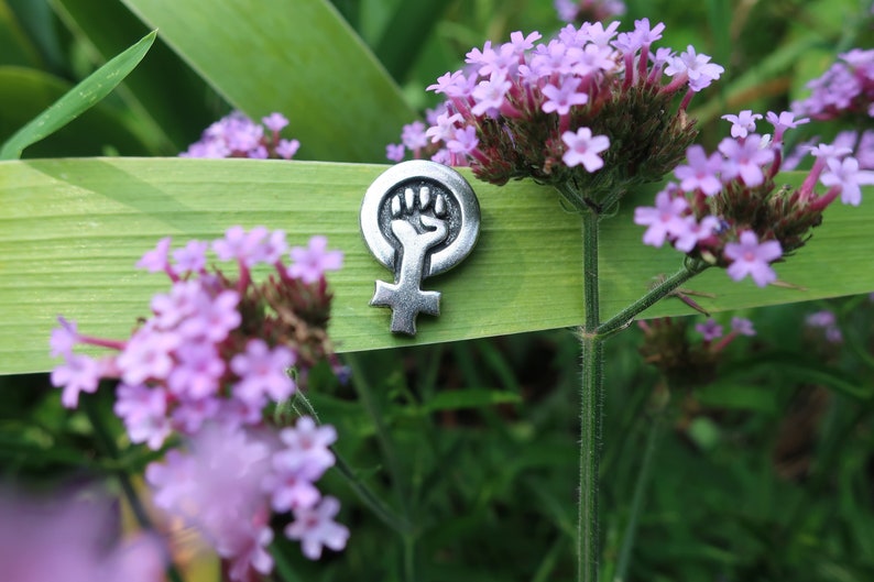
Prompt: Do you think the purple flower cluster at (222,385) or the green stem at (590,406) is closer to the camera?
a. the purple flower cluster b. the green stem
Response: a.

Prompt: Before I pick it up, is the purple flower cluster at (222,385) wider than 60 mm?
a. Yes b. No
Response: b.

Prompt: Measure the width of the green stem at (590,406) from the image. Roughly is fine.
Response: 3 mm.

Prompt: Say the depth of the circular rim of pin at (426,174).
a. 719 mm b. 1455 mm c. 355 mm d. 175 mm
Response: d.

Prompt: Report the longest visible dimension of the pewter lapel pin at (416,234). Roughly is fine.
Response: 26 mm.

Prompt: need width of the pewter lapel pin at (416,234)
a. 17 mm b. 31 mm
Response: a.

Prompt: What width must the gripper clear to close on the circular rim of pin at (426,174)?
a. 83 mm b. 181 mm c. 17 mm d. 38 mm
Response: c.

